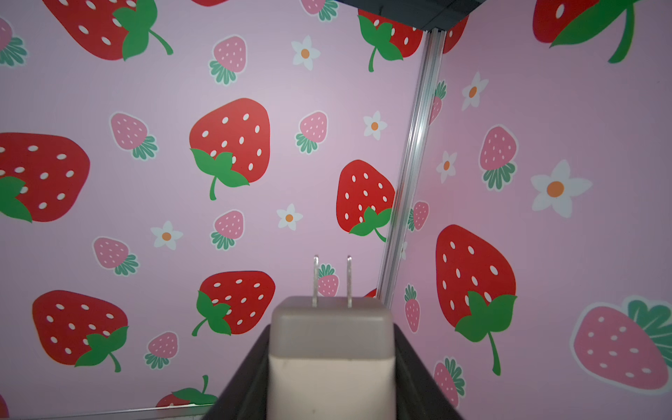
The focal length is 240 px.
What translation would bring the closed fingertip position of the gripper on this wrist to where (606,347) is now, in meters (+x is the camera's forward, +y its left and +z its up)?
(0.140, -0.274, -0.082)

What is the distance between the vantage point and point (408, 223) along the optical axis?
0.616 metres

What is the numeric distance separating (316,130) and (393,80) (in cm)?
22.1

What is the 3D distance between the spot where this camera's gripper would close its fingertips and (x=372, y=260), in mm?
582

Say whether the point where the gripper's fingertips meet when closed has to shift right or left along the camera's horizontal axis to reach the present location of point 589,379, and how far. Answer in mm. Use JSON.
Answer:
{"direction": "right", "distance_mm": 268}

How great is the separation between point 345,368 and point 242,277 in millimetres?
578

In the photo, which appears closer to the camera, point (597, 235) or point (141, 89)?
point (597, 235)

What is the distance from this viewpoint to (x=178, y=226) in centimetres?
53.6

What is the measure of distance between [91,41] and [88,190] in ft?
0.884

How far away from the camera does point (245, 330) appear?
2.016 ft

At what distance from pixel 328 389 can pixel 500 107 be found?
452 mm

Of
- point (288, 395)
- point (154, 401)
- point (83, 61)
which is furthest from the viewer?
point (154, 401)

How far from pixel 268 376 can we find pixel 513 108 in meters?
0.445

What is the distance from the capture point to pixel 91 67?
0.451 meters

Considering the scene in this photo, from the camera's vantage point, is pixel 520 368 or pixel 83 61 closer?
pixel 520 368

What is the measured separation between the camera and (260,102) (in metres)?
0.525

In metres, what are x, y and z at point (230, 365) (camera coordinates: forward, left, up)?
(0.621, 0.268, -0.399)

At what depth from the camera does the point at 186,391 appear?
606 mm

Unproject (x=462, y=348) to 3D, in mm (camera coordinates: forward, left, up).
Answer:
(402, -223, -230)

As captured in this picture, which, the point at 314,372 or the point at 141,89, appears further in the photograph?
the point at 141,89

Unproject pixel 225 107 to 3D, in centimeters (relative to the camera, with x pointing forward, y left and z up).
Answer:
(51.2, 23.1, 19.8)

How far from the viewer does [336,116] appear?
564mm

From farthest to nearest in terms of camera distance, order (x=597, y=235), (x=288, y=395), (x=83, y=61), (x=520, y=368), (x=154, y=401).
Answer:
(x=154, y=401) > (x=83, y=61) > (x=520, y=368) > (x=597, y=235) > (x=288, y=395)

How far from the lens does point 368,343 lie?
75mm

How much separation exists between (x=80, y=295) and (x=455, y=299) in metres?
0.787

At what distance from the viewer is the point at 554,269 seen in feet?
0.927

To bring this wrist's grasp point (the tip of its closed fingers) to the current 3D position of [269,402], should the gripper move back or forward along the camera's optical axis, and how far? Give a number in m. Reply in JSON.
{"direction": "back", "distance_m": 0.019}
